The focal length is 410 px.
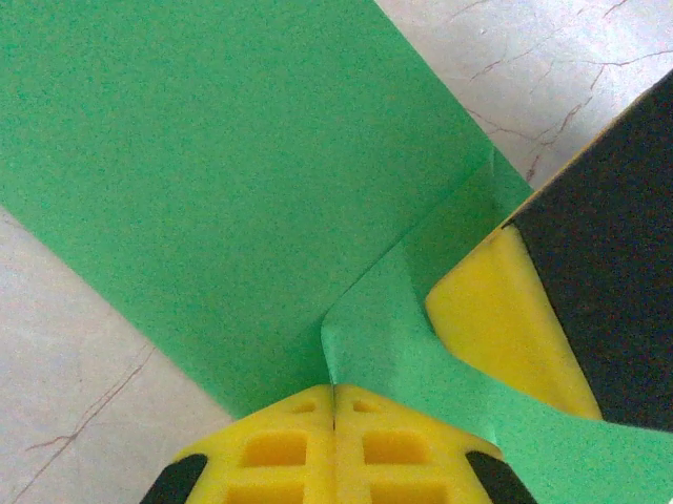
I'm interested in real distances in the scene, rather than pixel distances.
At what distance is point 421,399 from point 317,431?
3.9 cm

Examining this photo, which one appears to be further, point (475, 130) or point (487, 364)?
point (475, 130)

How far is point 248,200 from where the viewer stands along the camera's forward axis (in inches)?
3.67

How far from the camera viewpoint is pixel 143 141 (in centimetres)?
8.8

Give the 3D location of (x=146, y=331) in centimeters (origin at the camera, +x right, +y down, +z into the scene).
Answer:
(-3.9, 1.6, 8.6)

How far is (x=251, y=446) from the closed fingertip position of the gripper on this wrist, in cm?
2.7

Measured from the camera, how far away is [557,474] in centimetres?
10.8

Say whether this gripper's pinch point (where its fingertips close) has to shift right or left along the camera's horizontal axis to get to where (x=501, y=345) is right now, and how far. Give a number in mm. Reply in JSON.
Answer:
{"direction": "right", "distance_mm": 32}

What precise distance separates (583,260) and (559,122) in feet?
0.243

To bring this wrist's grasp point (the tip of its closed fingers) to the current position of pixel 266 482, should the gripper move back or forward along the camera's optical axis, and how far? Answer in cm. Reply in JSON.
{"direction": "back", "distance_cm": 3.4}

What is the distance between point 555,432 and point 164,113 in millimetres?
126

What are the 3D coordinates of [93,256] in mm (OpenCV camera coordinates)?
(-49, 1, 84)

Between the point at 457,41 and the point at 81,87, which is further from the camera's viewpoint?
the point at 457,41

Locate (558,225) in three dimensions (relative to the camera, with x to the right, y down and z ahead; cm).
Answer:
(3.5, -0.4, 6.3)

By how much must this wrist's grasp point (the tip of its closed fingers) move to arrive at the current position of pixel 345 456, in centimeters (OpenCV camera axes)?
(0.1, -0.4, -3.0)

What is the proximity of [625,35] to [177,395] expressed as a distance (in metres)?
0.163

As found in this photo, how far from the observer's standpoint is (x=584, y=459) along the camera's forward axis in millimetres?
110

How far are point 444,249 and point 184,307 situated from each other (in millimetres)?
64

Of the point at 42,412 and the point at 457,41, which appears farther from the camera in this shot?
the point at 457,41

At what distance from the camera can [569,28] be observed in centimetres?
12.1

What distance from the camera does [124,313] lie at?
0.085 meters

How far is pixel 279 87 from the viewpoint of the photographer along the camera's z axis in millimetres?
97

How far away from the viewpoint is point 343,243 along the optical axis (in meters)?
0.099

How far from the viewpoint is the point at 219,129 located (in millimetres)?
92

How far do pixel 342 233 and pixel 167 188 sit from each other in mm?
40
